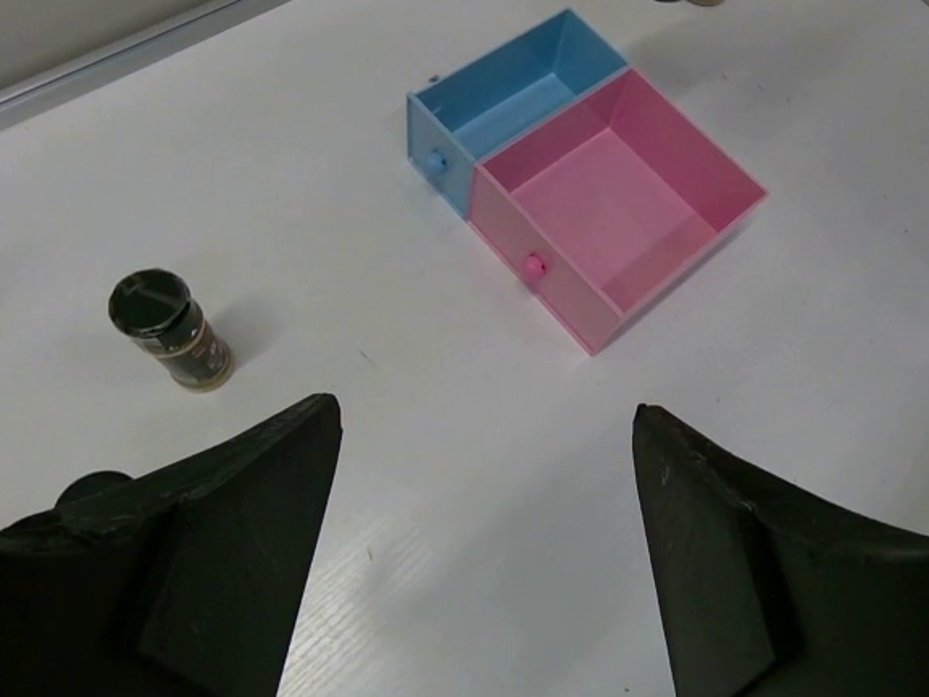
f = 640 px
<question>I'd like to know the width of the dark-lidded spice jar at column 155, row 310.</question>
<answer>Approximately 4 centimeters</answer>
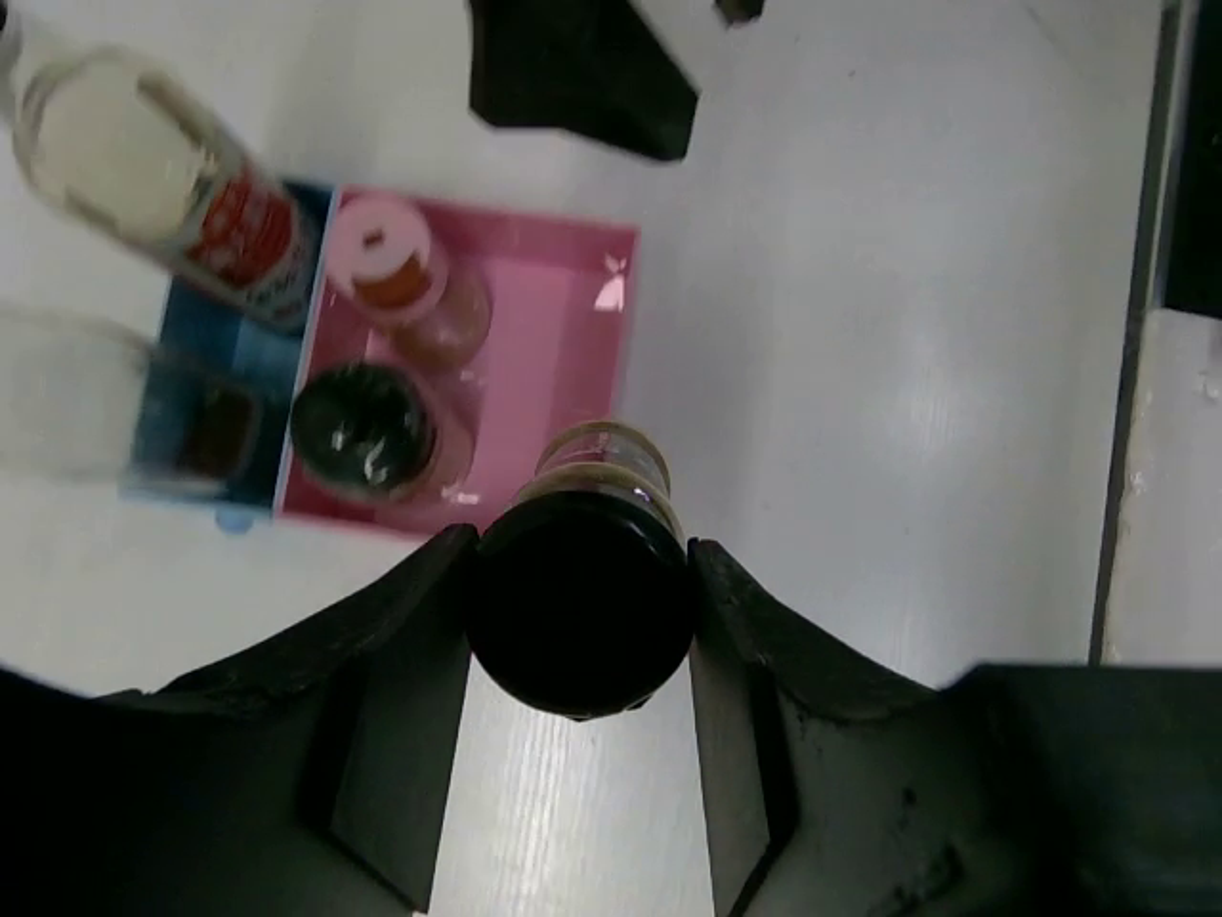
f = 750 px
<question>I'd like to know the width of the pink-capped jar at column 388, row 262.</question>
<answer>Approximately 5 centimeters</answer>
